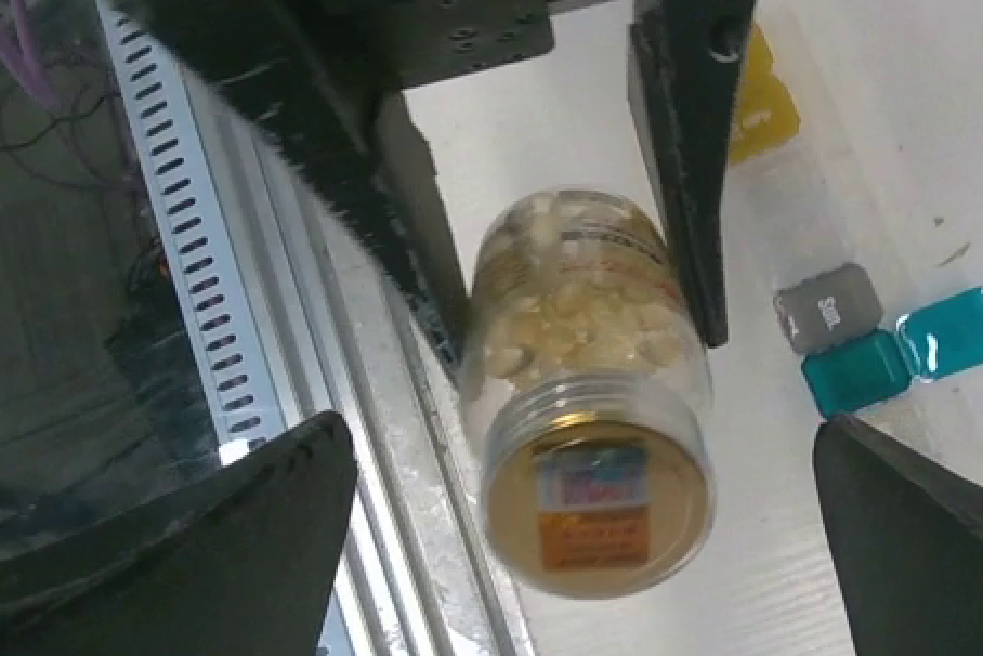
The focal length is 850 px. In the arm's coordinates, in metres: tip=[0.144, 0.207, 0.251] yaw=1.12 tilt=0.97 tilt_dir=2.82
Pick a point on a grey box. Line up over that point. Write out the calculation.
Grey box: at (830, 310)
Where the gripper would land: (586, 428)
Offset right in the image ≈ 0.060 m
Offset up in the image ≈ 0.040 m
Image right, in the arm's axes = (cos(yaw), sin(yaw)) = (cos(1.12), sin(1.12)) = (0.436, 0.900)
Image up, in the arm's axes = (-sin(yaw), cos(yaw)) = (-0.900, 0.436)
Move = offset right × image right + offset up × image up = 0.060 × (0.436, 0.900) + 0.040 × (-0.900, 0.436) = (-0.010, 0.071) m
Target = tip + move = (0.144, 0.207) + (-0.010, 0.071) = (0.134, 0.278) m
Length of the move = √((-0.010)² + 0.071²) = 0.072 m
Lined up to begin with (within 0.02 m)? 0.072 ≥ 0.02, so no
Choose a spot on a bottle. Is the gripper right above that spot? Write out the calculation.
Bottle: at (583, 366)
Where the gripper would land: (586, 428)
Offset right in the image ≈ 0.000 m
Offset up in the image ≈ 0.011 m
Image right, in the arm's axes = (cos(yaw), sin(yaw)) = (cos(1.12), sin(1.12)) = (0.436, 0.900)
Image up, in the arm's axes = (-sin(yaw), cos(yaw)) = (-0.900, 0.436)
Move = offset right × image right + offset up × image up = 0.000 × (0.436, 0.900) + 0.011 × (-0.900, 0.436) = (-0.010, 0.005) m
Target = tip + move = (0.144, 0.207) + (-0.010, 0.005) = (0.134, 0.212) m
Length of the move = √((-0.010)² + 0.005²) = 0.011 m
Lined up (within 0.02 m)? 0.011 < 0.02, so yes
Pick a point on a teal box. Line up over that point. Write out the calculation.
Teal box: at (858, 375)
Where the gripper would land: (586, 428)
Offset right in the image ≈ 0.070 m
Offset up in the image ≈ 0.013 m
Image right, in the arm's axes = (cos(yaw), sin(yaw)) = (cos(1.12), sin(1.12)) = (0.436, 0.900)
Image up, in the arm's axes = (-sin(yaw), cos(yaw)) = (-0.900, 0.436)
Move = offset right × image right + offset up × image up = 0.070 × (0.436, 0.900) + 0.013 × (-0.900, 0.436) = (0.019, 0.069) m
Target = tip + move = (0.144, 0.207) + (0.019, 0.069) = (0.163, 0.276) m
Length of the move = √(0.019² + 0.069²) = 0.072 m
Lined up to begin with (within 0.02 m)? 0.072 ≥ 0.02, so no
